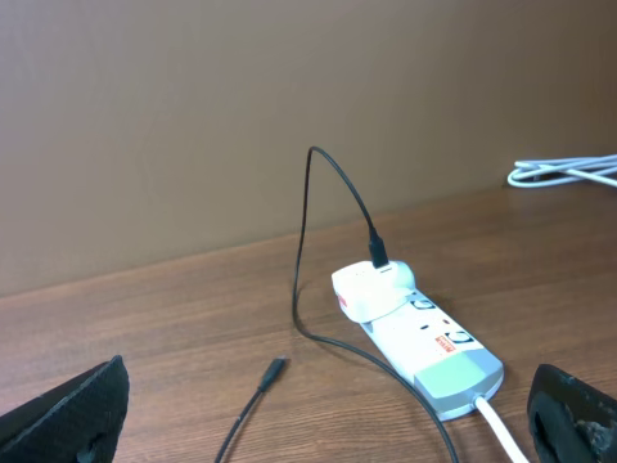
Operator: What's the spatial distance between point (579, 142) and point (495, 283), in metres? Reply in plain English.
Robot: Point (579, 142) and point (495, 283) sit about 0.347 metres from each other.
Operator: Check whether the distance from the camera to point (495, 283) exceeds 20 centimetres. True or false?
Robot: true
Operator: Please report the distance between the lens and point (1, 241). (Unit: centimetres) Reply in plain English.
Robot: Point (1, 241) lies at roughly 63.6 centimetres from the camera.
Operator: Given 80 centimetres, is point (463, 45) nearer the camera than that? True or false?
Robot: true
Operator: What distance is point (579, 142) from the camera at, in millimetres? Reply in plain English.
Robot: Point (579, 142) sits 606 millimetres from the camera.
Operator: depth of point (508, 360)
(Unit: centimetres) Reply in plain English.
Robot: The range from the camera to point (508, 360) is 32.2 centimetres.
